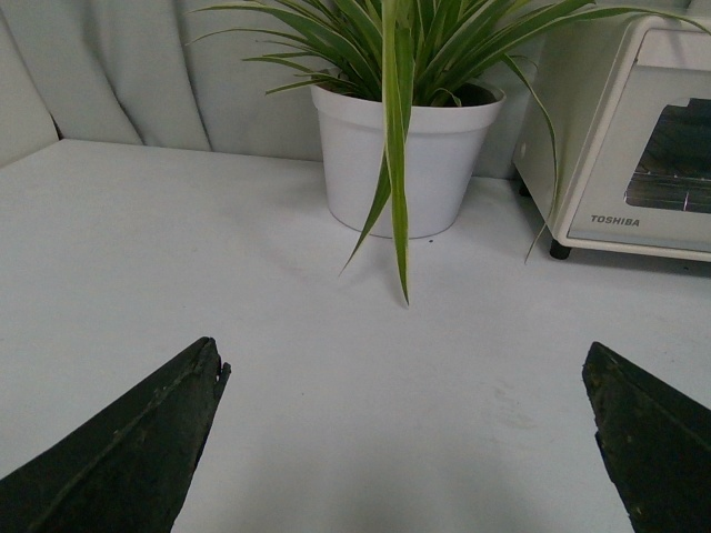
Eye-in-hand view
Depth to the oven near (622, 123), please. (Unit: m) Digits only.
0.317

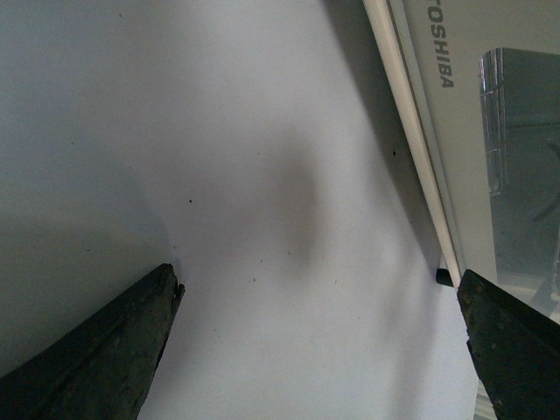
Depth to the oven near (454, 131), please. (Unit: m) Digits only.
0.174

